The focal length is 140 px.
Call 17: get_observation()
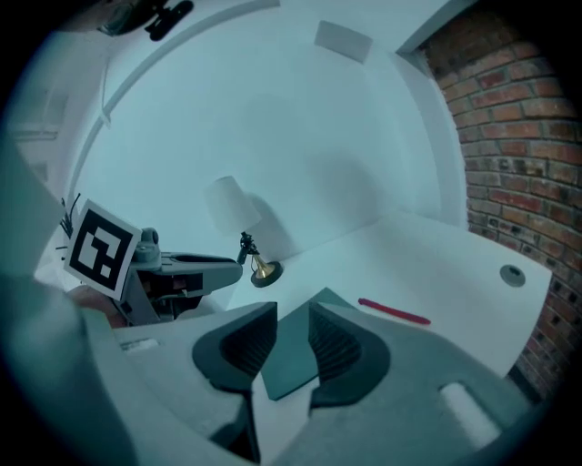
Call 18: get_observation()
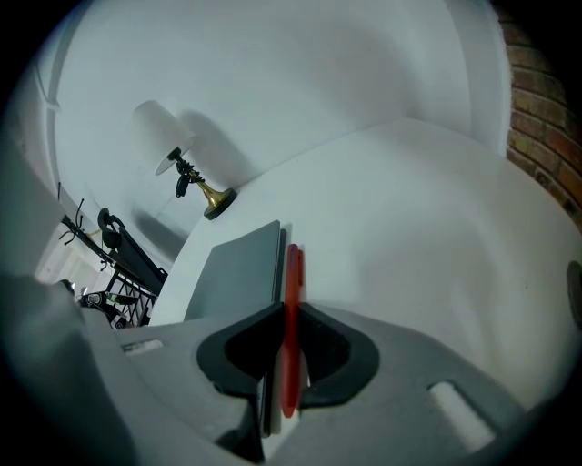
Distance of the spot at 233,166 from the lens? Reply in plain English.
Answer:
I'd estimate 42.8 cm.
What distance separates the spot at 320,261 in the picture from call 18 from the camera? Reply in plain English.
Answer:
Depth: 13.7 cm.
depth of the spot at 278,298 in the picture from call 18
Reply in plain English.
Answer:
12.5 cm or so.
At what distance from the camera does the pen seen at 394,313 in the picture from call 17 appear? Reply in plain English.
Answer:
Around 19.8 cm.
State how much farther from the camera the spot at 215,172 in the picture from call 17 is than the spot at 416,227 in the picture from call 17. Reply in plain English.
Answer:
Depth difference is 10.2 cm.
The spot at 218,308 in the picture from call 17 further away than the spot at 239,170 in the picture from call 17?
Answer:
yep
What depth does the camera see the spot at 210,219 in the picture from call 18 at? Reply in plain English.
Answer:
It's 40.6 cm away.
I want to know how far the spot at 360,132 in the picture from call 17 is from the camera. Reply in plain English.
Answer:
I'd estimate 46.4 cm.
